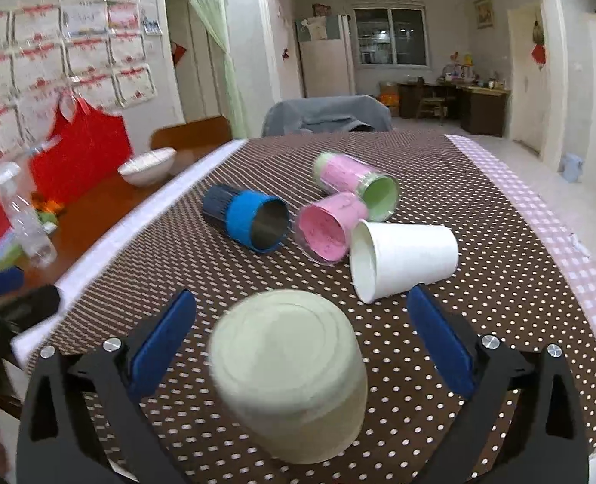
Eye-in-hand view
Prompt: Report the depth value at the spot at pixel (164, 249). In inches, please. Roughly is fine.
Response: 13 inches

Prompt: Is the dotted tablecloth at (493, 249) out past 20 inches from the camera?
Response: nope

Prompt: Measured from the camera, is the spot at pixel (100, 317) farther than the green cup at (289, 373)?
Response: yep

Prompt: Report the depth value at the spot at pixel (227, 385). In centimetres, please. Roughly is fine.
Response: 8 centimetres

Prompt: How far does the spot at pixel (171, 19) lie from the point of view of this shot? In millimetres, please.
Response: 1561 millimetres

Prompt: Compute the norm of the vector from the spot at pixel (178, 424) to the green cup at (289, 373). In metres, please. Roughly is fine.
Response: 0.14 metres

